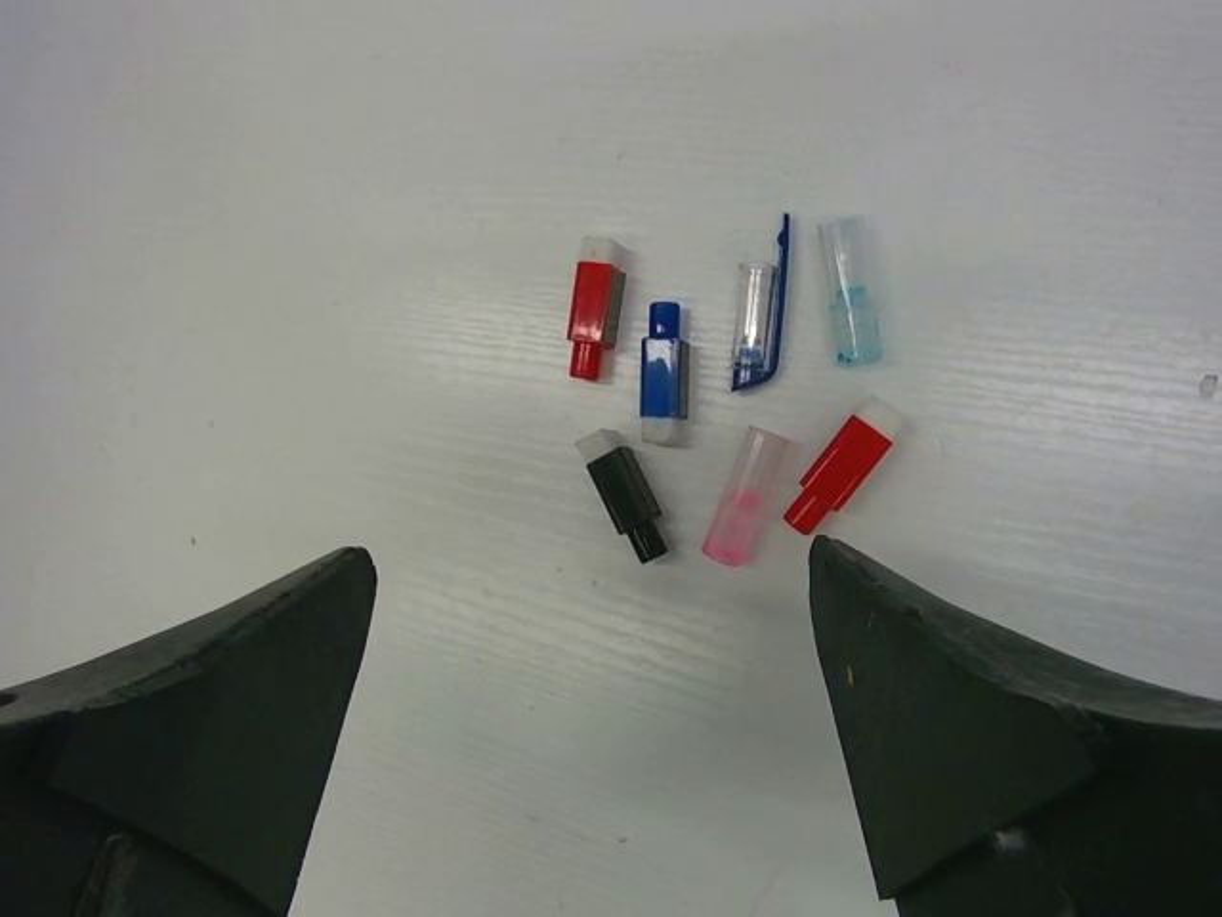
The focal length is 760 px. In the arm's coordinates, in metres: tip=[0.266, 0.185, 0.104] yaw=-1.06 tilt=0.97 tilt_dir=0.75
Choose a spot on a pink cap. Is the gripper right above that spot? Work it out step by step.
Pink cap: at (732, 535)
Where the gripper would land: (681, 543)
Error right in the image ≈ 0.016 m
Error up in the image ≈ 0.002 m
Image right, in the arm's axes = (cos(yaw), sin(yaw)) = (cos(-1.06), sin(-1.06)) = (0.489, -0.872)
Image up, in the arm's axes = (-sin(yaw), cos(yaw)) = (0.872, 0.489)
Move = error right × image right + error up × image up = 0.016 × (0.489, -0.872) + 0.002 × (0.872, 0.489) = (0.010, -0.013) m
New position = tip + move = (0.266, 0.185) + (0.010, -0.013) = (0.276, 0.172) m
Length of the move = √(0.010² + (-0.013)²) = 0.016 m
Lined up (within 0.02 m)? 0.016 < 0.02, so yes
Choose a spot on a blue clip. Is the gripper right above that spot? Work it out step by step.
Blue clip: at (757, 352)
Where the gripper would land: (681, 543)
Error right in the image ≈ 0.024 m
Error up in the image ≈ 0.053 m
Image right, in the arm's axes = (cos(yaw), sin(yaw)) = (cos(-1.06), sin(-1.06)) = (0.489, -0.872)
Image up, in the arm's axes = (-sin(yaw), cos(yaw)) = (0.872, 0.489)
Move = error right × image right + error up × image up = 0.024 × (0.489, -0.872) + 0.053 × (0.872, 0.489) = (0.058, 0.005) m
New position = tip + move = (0.266, 0.185) + (0.058, 0.005) = (0.324, 0.190) m
Length of the move = √(0.058² + 0.005²) = 0.058 m
Lined up (within 0.02 m)? 0.058 ≥ 0.02, so no
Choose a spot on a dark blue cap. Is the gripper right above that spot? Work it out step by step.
Dark blue cap: at (663, 314)
Where the gripper would land: (681, 543)
Error right in the image ≈ -0.001 m
Error up in the image ≈ 0.064 m
Image right, in the arm's axes = (cos(yaw), sin(yaw)) = (cos(-1.06), sin(-1.06)) = (0.489, -0.872)
Image up, in the arm's axes = (-sin(yaw), cos(yaw)) = (0.872, 0.489)
Move = error right × image right + error up × image up = -0.001 × (0.489, -0.872) + 0.064 × (0.872, 0.489) = (0.055, 0.032) m
New position = tip + move = (0.266, 0.185) + (0.055, 0.032) = (0.321, 0.217) m
Length of the move = √(0.055² + 0.032²) = 0.064 m
Lined up (within 0.02 m)? 0.064 ≥ 0.02, so no
